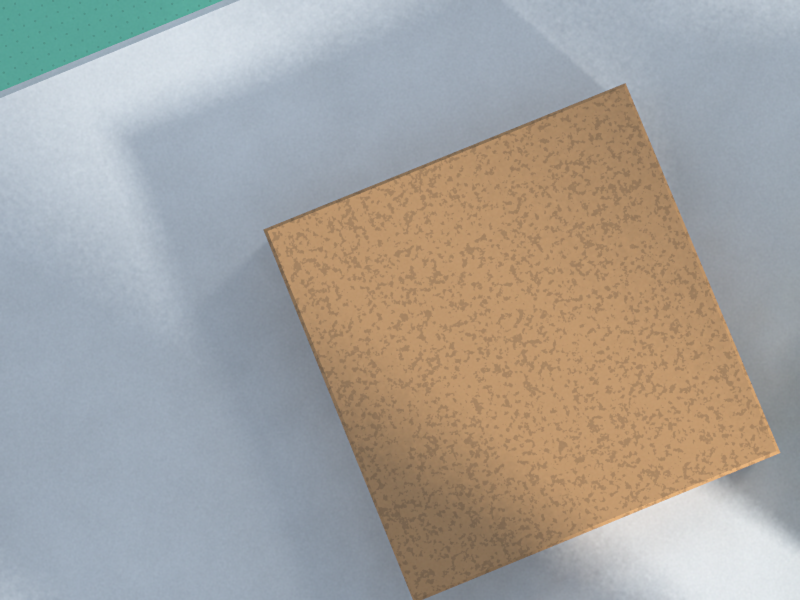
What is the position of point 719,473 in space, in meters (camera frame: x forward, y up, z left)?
(0.451, -0.039, -0.072)

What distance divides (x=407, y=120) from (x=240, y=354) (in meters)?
0.068

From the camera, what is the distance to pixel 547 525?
17.71 inches

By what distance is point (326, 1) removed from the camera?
18.90 inches

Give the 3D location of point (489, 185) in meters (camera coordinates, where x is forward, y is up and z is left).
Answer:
(0.455, 0.026, -0.020)

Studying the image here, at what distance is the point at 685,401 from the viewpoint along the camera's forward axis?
1.482 feet

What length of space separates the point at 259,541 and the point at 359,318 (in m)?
0.061

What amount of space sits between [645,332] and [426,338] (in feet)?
0.162

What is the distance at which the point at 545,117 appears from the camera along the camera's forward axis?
1.497 ft

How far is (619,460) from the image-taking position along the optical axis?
451mm

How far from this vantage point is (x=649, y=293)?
45.3cm

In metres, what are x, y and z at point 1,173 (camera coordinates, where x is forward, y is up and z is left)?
(0.477, 0.030, 0.095)

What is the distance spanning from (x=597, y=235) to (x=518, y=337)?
1.15 inches

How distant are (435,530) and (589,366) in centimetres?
5.1

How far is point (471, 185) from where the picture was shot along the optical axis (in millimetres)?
455

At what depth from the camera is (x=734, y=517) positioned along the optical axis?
1.548 ft

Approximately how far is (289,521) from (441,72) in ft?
0.369

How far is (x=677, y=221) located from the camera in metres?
0.454
